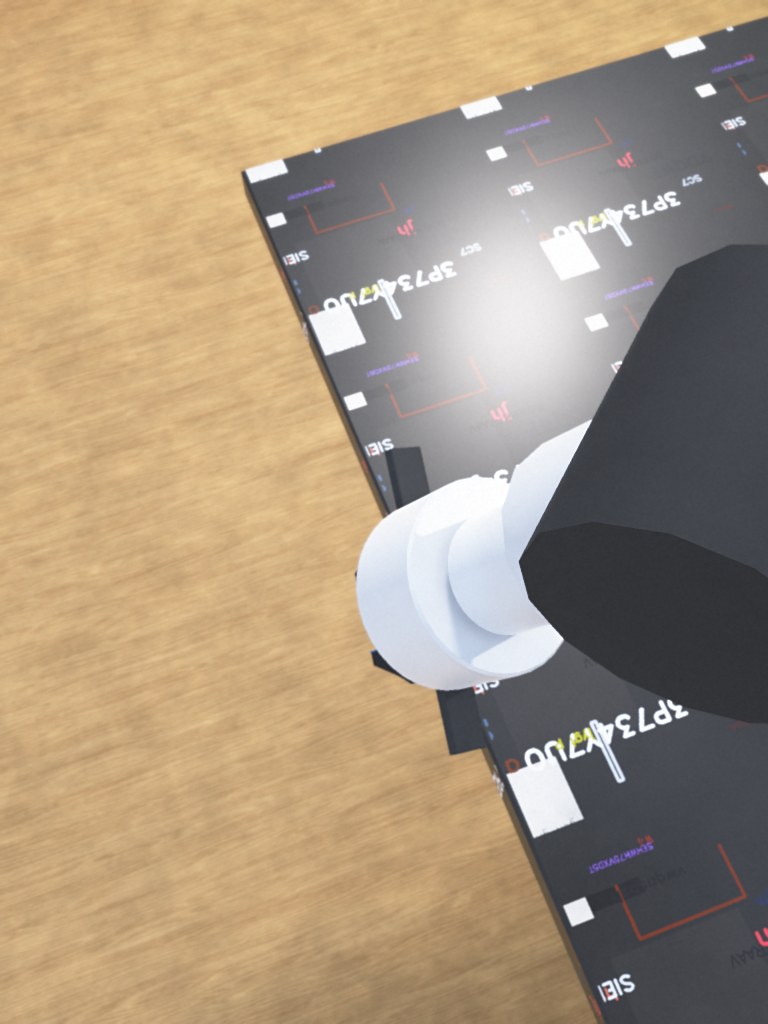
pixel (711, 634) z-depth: 321 mm
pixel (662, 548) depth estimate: 297 mm
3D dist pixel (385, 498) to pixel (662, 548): 441 mm
